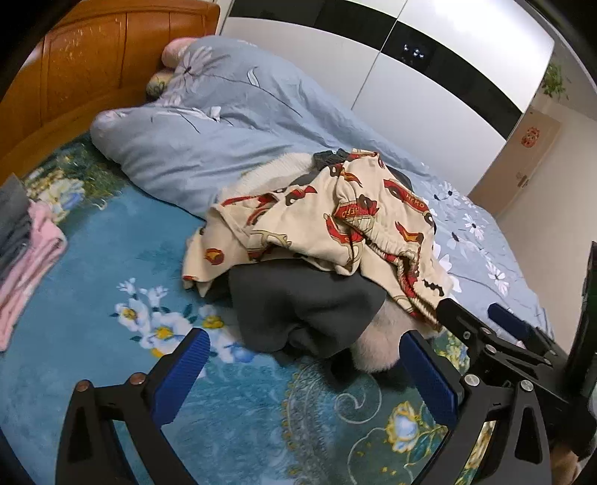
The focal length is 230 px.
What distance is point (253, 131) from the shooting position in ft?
1.59

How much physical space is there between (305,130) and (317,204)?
22.99 inches

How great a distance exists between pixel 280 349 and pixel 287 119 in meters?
0.69

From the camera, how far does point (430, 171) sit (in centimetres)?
105.6

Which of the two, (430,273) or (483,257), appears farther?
(483,257)

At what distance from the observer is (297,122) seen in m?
0.68

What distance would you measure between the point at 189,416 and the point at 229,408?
5.3 cm

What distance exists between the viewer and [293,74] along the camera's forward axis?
61.8 centimetres

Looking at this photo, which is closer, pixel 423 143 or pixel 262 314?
pixel 262 314

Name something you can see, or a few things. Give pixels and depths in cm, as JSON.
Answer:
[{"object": "blue floral bedspread", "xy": [112, 336], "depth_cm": 23.1}, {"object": "dark grey garment", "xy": [299, 302], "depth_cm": 24.4}]

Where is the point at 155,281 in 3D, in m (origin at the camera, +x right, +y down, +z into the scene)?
(-0.224, 0.035, 0.306)

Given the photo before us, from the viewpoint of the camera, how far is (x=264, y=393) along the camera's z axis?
0.26m

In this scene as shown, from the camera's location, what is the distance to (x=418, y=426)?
0.885 ft

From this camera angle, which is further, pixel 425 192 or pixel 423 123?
pixel 423 123

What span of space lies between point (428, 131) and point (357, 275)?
4.679 ft

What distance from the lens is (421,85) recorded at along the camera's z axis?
94.4 centimetres

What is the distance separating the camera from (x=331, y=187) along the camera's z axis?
280mm

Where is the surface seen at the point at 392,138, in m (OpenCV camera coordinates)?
(0.586, -0.763, 1.239)
